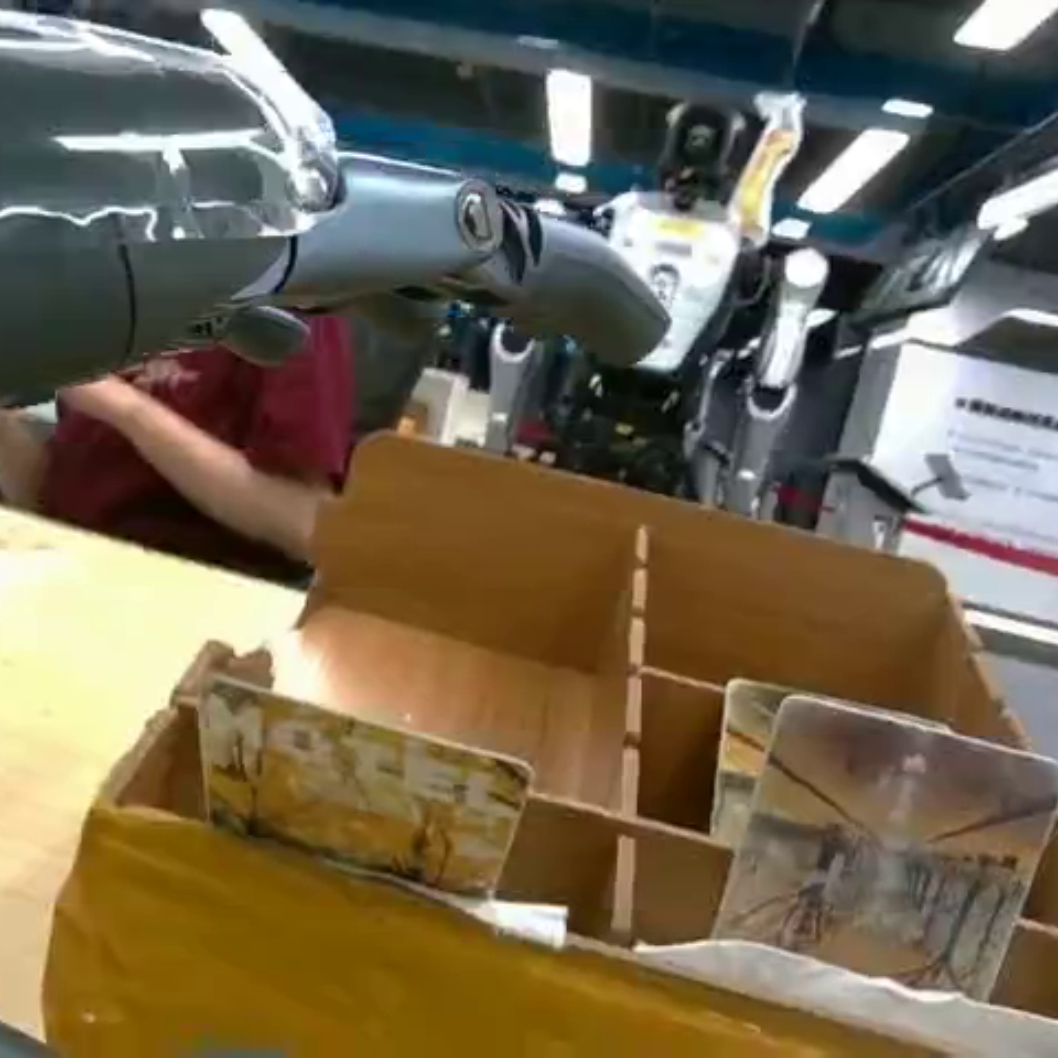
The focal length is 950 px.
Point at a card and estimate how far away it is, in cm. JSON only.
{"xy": [904, 814], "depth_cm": 18.0}
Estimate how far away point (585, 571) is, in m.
0.30
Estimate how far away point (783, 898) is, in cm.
18.6
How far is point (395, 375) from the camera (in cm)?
99.9
